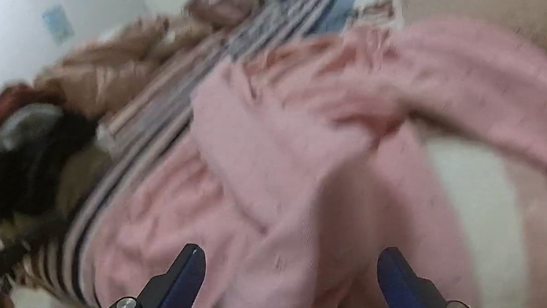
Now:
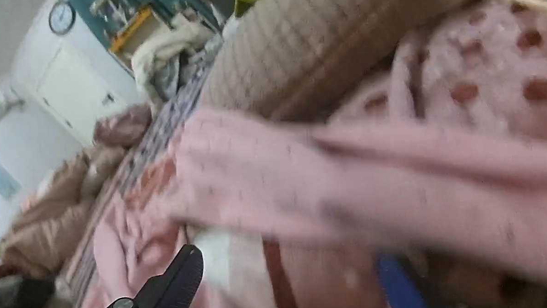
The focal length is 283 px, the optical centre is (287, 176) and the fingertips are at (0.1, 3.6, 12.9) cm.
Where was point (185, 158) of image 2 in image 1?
[438, 55]
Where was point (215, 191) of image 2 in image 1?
[487, 104]
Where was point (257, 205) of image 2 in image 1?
out of view
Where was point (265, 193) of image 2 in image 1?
out of view
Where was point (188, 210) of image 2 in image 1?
[448, 106]
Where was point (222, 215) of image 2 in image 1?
[495, 133]
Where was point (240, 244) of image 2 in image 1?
[520, 170]
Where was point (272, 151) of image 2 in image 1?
out of view
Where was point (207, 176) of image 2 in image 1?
[479, 86]
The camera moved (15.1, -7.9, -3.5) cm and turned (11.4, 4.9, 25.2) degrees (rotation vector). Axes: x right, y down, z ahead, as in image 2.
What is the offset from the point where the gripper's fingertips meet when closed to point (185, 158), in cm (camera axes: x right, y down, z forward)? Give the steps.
Same point in image 1: (438, 55)
Lens distortion: too large to triangulate
Depth ≈ 24.5 cm
Right of the camera ≈ -9.3 cm
Down from the camera ≈ -1.7 cm
Offset = (right, down, depth) - fingertips = (-9.3, -1.7, 24.5) - (0.1, 3.6, 12.9) = (-9.4, -5.3, 11.6) cm
Between the fingers? no
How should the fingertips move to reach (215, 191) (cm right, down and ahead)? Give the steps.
Same point in image 1: (487, 104)
Lens distortion: too large to triangulate
Depth ≈ 20.8 cm
Right of the camera ≈ -5.5 cm
Down from the camera ≈ 1.1 cm
Offset = (right, down, depth) - fingertips = (-5.5, 1.1, 20.8) - (0.1, 3.6, 12.9) = (-5.6, -2.5, 7.9) cm
Between the fingers? no
